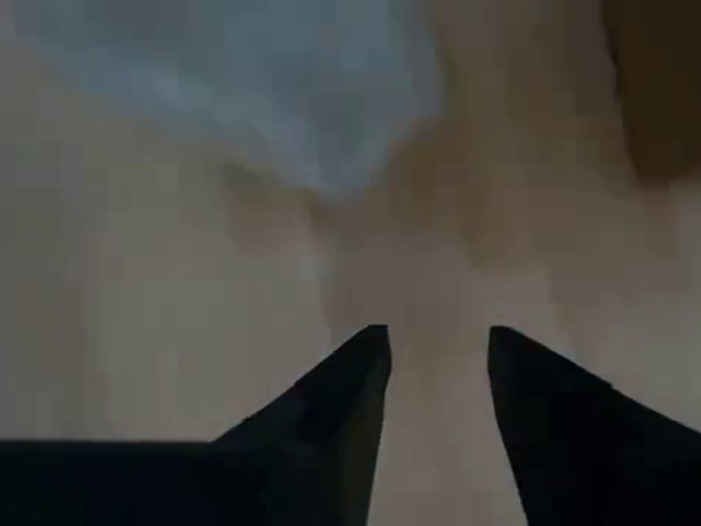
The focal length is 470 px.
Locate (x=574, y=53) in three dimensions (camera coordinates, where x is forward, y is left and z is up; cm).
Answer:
(28.8, -14.2, 13.3)

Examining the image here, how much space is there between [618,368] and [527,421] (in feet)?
0.760

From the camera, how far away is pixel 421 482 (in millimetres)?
258

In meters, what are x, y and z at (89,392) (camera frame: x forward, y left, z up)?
(0.257, 0.135, -0.068)

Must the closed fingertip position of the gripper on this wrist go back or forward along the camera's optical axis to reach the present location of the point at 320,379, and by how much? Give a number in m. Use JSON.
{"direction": "back", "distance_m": 0.031}

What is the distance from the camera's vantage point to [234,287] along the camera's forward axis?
0.267 meters

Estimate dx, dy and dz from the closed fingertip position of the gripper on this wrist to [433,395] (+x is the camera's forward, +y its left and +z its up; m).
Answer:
(0.156, -0.027, -0.056)

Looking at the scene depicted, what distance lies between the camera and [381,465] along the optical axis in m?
0.258

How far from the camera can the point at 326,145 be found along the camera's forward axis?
0.915 feet

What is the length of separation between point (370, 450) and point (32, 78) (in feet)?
0.988

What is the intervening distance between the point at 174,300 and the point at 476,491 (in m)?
0.198

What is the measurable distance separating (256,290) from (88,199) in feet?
0.343

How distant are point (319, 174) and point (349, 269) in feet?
0.190

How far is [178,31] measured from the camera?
0.284 meters

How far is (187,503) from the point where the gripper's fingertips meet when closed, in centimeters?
7.8

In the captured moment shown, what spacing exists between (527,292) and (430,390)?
0.081 meters

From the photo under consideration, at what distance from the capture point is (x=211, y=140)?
0.277 metres

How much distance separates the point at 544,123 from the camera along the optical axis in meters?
0.284

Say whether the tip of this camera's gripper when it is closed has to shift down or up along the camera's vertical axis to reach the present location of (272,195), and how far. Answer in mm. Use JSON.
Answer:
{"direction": "up", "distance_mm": 58}

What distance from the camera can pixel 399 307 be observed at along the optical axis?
269mm

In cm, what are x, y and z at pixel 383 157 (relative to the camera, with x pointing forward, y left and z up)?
(27.9, -2.0, 6.2)

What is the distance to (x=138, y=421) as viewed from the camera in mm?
256
